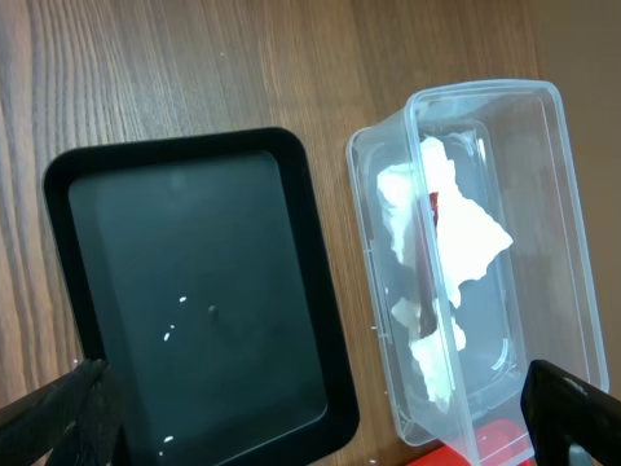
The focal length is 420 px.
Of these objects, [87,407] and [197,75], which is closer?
[87,407]

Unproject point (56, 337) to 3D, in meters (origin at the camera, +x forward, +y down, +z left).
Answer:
(0.303, 0.075, 0.182)

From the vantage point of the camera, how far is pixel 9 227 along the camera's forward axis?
29.6 centimetres

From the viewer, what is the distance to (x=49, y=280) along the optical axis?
0.30 meters

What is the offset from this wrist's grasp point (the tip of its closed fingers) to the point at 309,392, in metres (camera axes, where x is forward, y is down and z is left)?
(0.285, 0.111, 0.002)

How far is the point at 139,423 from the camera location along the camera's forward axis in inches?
12.67

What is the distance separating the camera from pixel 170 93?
345mm

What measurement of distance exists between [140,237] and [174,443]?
164 mm

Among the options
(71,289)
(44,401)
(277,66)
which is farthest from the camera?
(277,66)

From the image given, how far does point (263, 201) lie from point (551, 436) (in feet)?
1.02

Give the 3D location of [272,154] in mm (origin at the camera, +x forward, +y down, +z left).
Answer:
(375, -70, 34)

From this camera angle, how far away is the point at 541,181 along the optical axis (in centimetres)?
42.1

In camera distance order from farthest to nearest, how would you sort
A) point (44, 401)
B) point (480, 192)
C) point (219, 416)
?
point (480, 192) > point (219, 416) > point (44, 401)

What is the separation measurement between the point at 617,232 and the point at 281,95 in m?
0.42

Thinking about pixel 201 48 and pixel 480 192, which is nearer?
pixel 201 48

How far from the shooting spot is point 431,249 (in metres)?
0.32

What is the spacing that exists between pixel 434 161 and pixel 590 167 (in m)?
0.23

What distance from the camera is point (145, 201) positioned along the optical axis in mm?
331

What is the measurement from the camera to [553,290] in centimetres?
43.4

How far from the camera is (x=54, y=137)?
0.31 meters

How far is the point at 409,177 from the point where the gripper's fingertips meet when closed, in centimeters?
26.2

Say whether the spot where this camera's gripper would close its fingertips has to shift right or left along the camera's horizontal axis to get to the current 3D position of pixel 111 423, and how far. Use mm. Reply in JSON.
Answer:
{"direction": "left", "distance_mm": 46}

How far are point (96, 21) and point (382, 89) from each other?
0.858 feet

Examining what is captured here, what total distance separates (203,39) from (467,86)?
22.7 centimetres

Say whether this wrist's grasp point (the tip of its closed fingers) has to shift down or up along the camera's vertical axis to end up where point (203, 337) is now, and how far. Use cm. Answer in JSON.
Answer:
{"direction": "down", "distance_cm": 5.1}

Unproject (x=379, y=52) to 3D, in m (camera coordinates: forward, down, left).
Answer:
(0.433, -0.187, -0.072)
